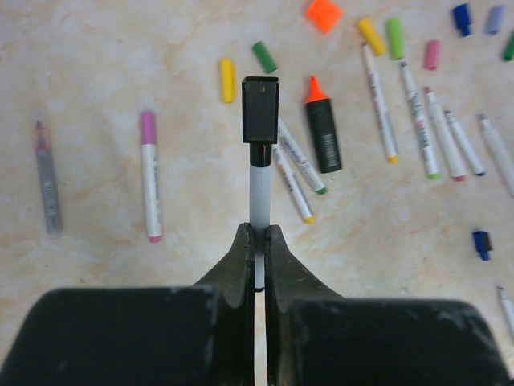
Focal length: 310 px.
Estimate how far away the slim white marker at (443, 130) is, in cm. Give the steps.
Physical size ≈ 11.2 cm
Edges: (428, 87), (461, 181)
Size in the image = √((461 − 428)² + (181 − 87)²) = 100 px
Distance = focal length × physical size ÷ size in the image = 310 × 11.2 ÷ 100 = 34.7 cm
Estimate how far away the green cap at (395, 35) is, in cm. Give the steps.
Physical size ≈ 4.4 cm
Edges: (393, 18), (399, 59)
Size in the image = √((399 − 393)² + (59 − 18)²) = 41 px
Distance = focal length × physical size ÷ size in the image = 310 × 4.4 ÷ 41 = 33.3 cm
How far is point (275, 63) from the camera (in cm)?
31.7
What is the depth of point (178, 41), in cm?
30.2
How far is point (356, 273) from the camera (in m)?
0.342
